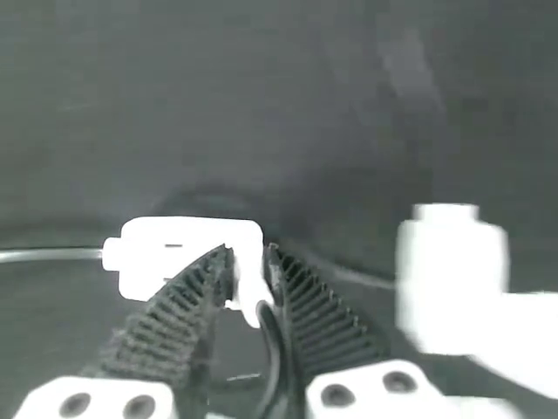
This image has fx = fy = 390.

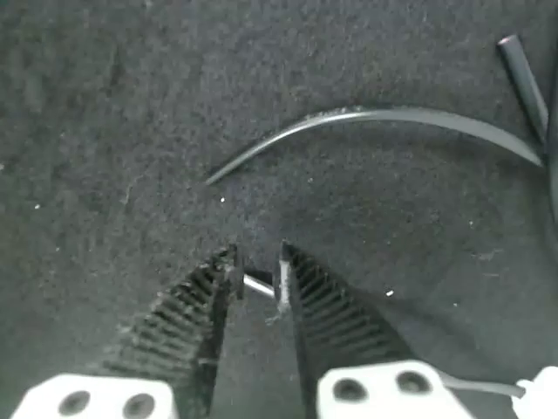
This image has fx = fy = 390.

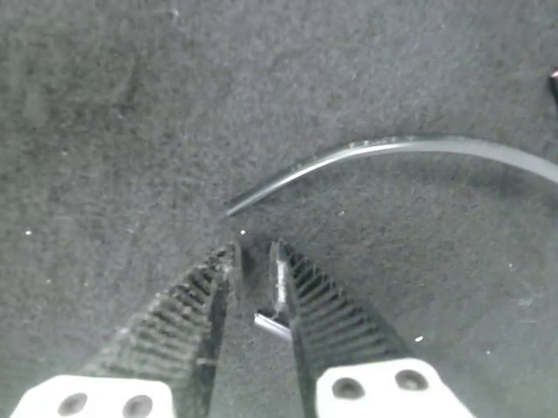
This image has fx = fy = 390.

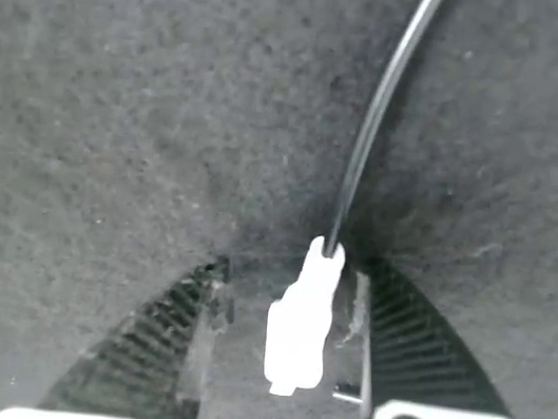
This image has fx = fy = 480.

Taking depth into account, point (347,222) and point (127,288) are 7.2 centimetres apart.
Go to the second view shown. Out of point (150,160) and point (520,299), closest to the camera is point (150,160).
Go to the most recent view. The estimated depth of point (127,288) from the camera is 13.8 centimetres.
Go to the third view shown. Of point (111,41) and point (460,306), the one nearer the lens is point (111,41).
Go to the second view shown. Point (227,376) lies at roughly 16.4 centimetres from the camera.
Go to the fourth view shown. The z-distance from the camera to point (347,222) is 10.2 centimetres.
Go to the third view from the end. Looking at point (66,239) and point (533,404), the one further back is point (533,404).
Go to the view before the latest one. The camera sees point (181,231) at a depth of 12.1 centimetres.
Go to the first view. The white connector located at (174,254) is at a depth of 14.5 centimetres.
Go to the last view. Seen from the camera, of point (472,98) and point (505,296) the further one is point (505,296).
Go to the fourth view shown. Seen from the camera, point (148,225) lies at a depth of 11.4 centimetres.
